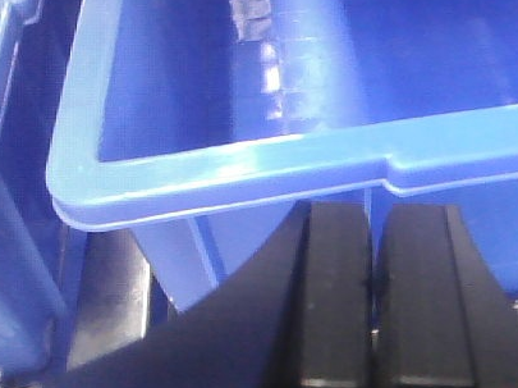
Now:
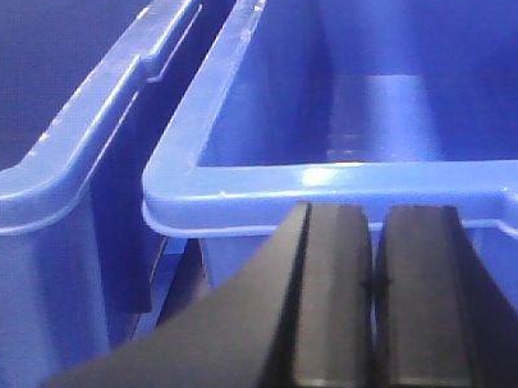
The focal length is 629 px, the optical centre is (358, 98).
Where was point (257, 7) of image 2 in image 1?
out of view
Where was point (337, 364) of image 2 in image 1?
moved
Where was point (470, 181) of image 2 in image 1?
[358, 149]
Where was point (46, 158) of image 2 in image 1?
out of view
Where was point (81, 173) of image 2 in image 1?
out of view
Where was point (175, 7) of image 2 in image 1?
out of view
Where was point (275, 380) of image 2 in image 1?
on the gripper
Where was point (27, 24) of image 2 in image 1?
out of view
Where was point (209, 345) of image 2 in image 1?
on the gripper
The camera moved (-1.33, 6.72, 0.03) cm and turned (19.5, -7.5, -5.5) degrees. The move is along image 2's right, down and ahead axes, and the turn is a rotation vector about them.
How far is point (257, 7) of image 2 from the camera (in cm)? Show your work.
Same point in image 1: out of view, so can't triangulate
Depth by eye ~ 37.3 cm
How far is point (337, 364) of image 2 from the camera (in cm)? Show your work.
Same point in image 1: it moved, so can't triangulate
Depth by eye ~ 7.8 cm
